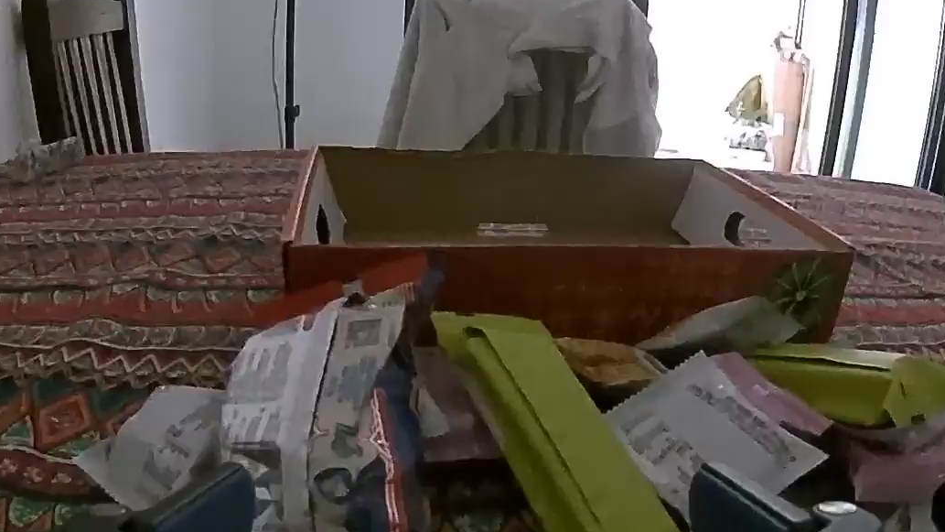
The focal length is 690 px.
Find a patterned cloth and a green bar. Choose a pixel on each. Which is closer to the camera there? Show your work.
Patterned cloth: at (22, 351), depth ≈ 33.9 cm
Green bar: at (562, 461), depth ≈ 23.9 cm
Compare the depths: 23.9 < 33.9
Closer: green bar
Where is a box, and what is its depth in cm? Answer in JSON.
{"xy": [571, 277], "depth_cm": 34.5}
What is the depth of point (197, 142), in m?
1.781
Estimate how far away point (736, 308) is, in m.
0.329
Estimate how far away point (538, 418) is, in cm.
25.2
